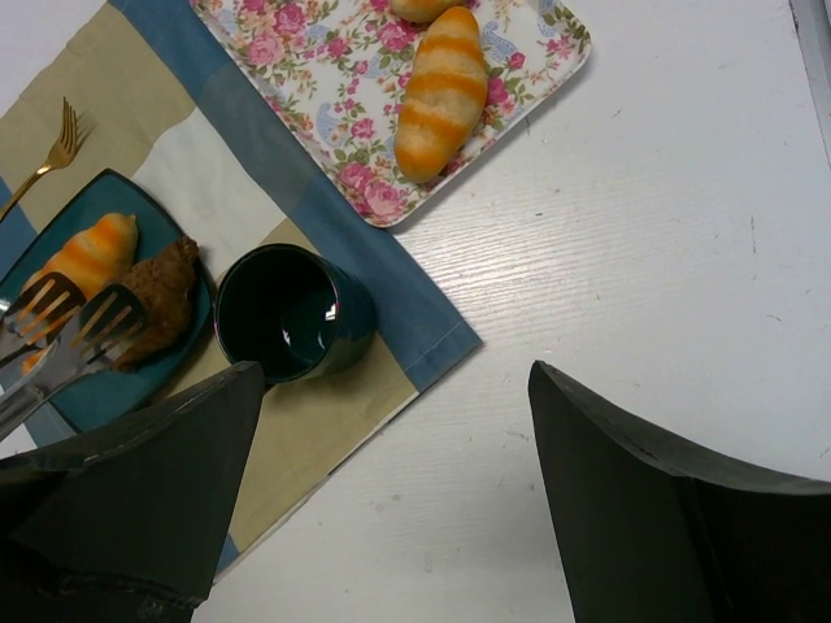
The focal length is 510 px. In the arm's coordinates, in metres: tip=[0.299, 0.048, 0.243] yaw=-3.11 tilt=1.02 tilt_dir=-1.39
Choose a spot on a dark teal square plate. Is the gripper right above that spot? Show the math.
Dark teal square plate: pixel (101, 396)
Where the gripper would land: (482, 378)
Offset right in the picture ≈ -0.319 m
Offset up in the picture ≈ -0.019 m
Picture right, in the arm's axes = (cos(yaw), sin(yaw)) = (cos(-3.11), sin(-3.11)) = (-1.000, -0.032)
Picture up, in the arm's axes = (-sin(yaw), cos(yaw)) = (0.032, -1.000)
Move = offset right · picture right + offset up · picture up = -0.319 · (-1.000, -0.032) + (-0.019) · (0.032, -1.000) = (0.318, 0.029) m
Goal = tip + move = (0.299, 0.048) + (0.318, 0.029) = (0.617, 0.077) m
Length of the move = √(0.318² + 0.029²) = 0.319 m
Lined up (within 0.02 m)? 0.319 ≥ 0.02, so no
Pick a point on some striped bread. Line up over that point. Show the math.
Striped bread: pixel (446, 94)
Where the gripper would land: (482, 378)
Offset right in the picture ≈ -0.019 m
Offset up in the picture ≈ 0.199 m
Picture right, in the arm's axes = (cos(yaw), sin(yaw)) = (cos(-3.11), sin(-3.11)) = (-1.000, -0.032)
Picture up, in the arm's axes = (-sin(yaw), cos(yaw)) = (0.032, -1.000)
Move = offset right · picture right + offset up · picture up = -0.019 · (-1.000, -0.032) + 0.199 · (0.032, -1.000) = (0.025, -0.198) m
Goal = tip + move = (0.299, 0.048) + (0.025, -0.198) = (0.324, -0.150) m
Length of the move = √(0.025² + (-0.198)²) = 0.200 m
Lined up already (within 0.02 m)? 0.200 ≥ 0.02, so no
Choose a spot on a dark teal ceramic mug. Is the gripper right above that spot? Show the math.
Dark teal ceramic mug: pixel (295, 314)
Where the gripper would land: (482, 378)
Offset right in the picture ≈ -0.145 m
Offset up in the picture ≈ 0.049 m
Picture right, in the arm's axes = (cos(yaw), sin(yaw)) = (cos(-3.11), sin(-3.11)) = (-1.000, -0.032)
Picture up, in the arm's axes = (-sin(yaw), cos(yaw)) = (0.032, -1.000)
Move = offset right · picture right + offset up · picture up = -0.145 · (-1.000, -0.032) + 0.049 · (0.032, -1.000) = (0.147, -0.044) m
Goal = tip + move = (0.299, 0.048) + (0.147, -0.044) = (0.446, 0.004) m
Length of the move = √(0.147² + (-0.044)²) = 0.153 m
Lined up (within 0.02 m)? 0.153 ≥ 0.02, so no
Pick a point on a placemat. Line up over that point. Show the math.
Placemat: pixel (174, 117)
Where the gripper would land: (482, 378)
Offset right in the picture ≈ -0.268 m
Offset up in the picture ≈ 0.227 m
Picture right, in the arm's axes = (cos(yaw), sin(yaw)) = (cos(-3.11), sin(-3.11)) = (-1.000, -0.032)
Picture up, in the arm's axes = (-sin(yaw), cos(yaw)) = (0.032, -1.000)
Move = offset right · picture right + offset up · picture up = -0.268 · (-1.000, -0.032) + 0.227 · (0.032, -1.000) = (0.275, -0.218) m
Goal = tip + move = (0.299, 0.048) + (0.275, -0.218) = (0.574, -0.170) m
Length of the move = √(0.275² + (-0.218)²) = 0.351 m
Lined up already (within 0.02 m)? 0.351 ≥ 0.02, so no
